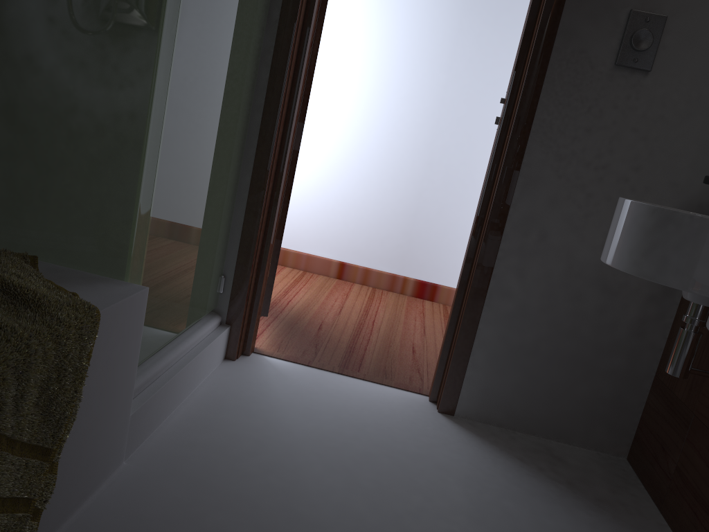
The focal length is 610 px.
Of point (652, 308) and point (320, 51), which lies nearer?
point (652, 308)

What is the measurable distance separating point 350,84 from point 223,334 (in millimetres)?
1945

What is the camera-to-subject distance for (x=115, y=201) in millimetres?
1378

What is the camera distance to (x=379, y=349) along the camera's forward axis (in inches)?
105

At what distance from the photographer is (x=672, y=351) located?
157 cm

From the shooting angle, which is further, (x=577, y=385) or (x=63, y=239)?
(x=577, y=385)

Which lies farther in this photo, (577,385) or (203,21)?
(577,385)

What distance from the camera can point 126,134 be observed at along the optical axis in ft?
4.42

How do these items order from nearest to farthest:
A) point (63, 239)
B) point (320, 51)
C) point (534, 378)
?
point (63, 239)
point (534, 378)
point (320, 51)

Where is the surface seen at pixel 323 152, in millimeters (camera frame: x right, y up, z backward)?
(-182, 672, -3623)

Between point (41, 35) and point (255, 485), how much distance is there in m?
1.14

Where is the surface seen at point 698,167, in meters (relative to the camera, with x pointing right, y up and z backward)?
(1.07, 0.31, -1.92)

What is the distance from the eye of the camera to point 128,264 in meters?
1.40

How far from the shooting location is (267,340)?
2484 mm

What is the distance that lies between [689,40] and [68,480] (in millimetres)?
2029

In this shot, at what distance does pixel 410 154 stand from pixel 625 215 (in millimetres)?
2179

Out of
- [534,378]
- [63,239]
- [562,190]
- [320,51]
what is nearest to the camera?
[63,239]

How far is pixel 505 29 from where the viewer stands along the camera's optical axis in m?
3.38

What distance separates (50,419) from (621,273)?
1.71 meters

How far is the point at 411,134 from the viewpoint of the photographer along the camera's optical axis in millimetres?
3545

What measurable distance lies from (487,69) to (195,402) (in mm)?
2499

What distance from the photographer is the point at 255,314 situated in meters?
2.26

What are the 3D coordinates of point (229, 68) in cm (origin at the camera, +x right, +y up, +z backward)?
(-36, 56, -175)
